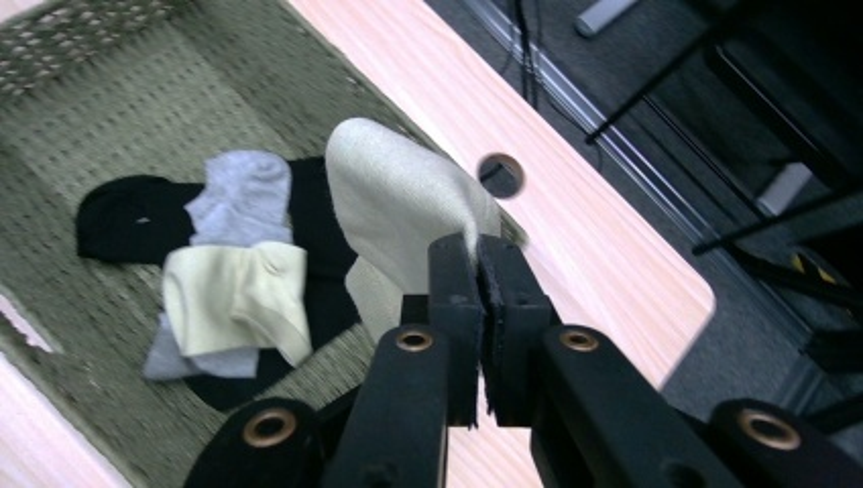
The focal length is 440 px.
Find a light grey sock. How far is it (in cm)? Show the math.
Location: (239, 210)
Endpoints: (194, 199), (287, 196)
Size in the image = √((287 − 194)² + (199 − 196)²) = 93 px
Physical size ≈ 7.2 cm
Depth = focal length × physical size ÷ size in the image = 440 × 7.2 ÷ 93 = 34.1 cm
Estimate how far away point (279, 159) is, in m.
0.378
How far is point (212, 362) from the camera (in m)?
0.328
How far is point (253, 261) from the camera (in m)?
0.338
